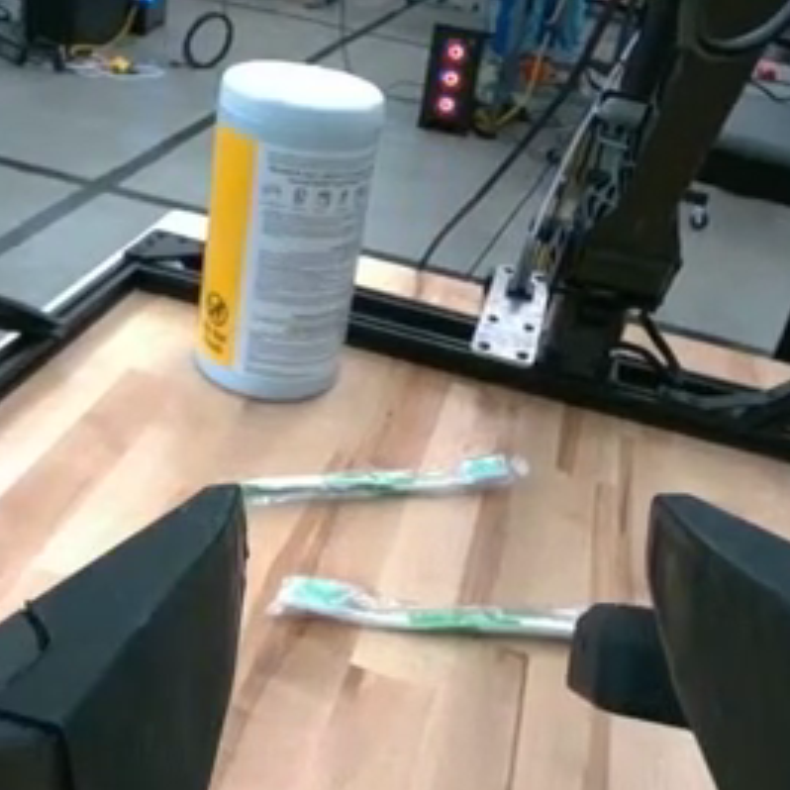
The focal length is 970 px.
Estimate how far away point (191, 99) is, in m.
4.282
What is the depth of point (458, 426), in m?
0.690
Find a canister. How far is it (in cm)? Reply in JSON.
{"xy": [292, 227], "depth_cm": 61.7}
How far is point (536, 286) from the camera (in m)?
0.832
